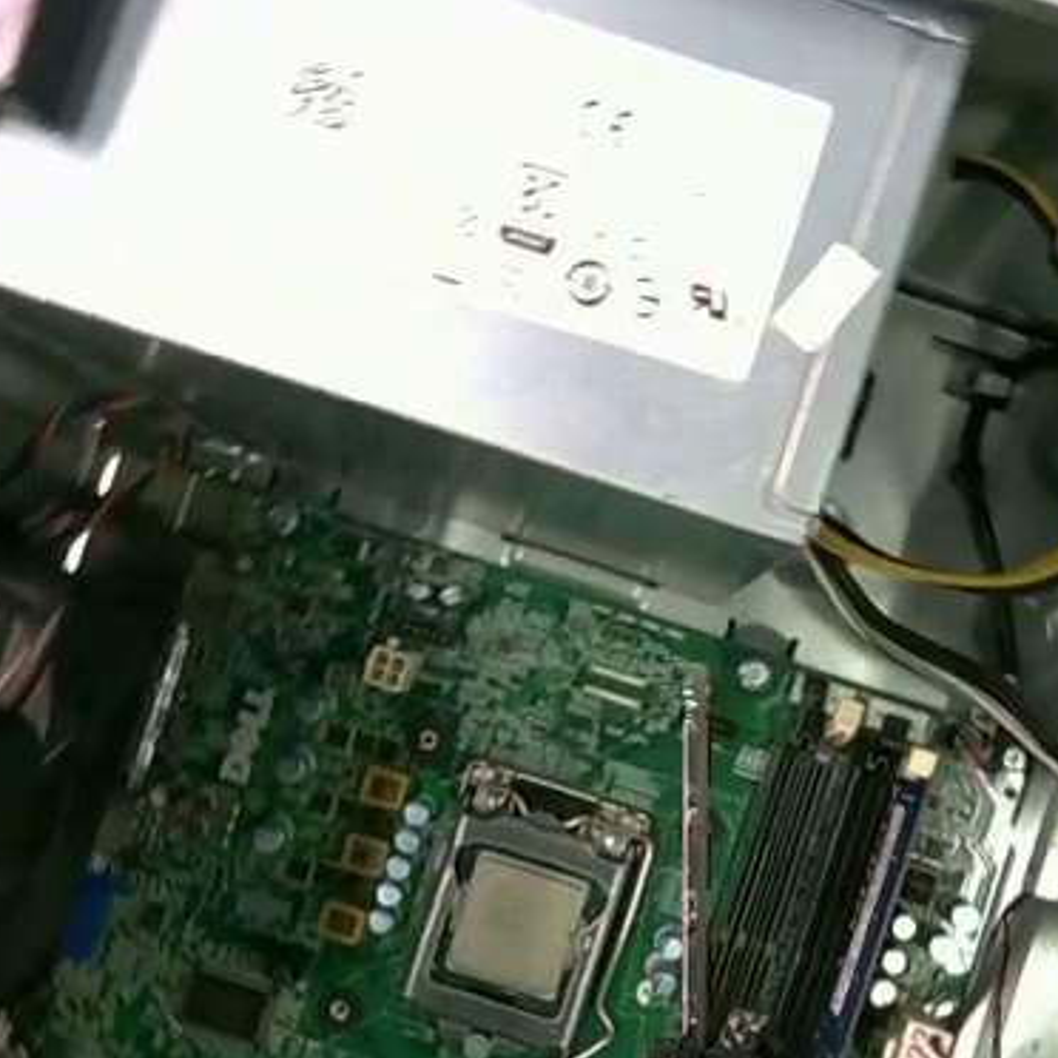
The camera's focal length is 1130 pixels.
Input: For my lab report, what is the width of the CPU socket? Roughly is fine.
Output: Roughly 5 cm.
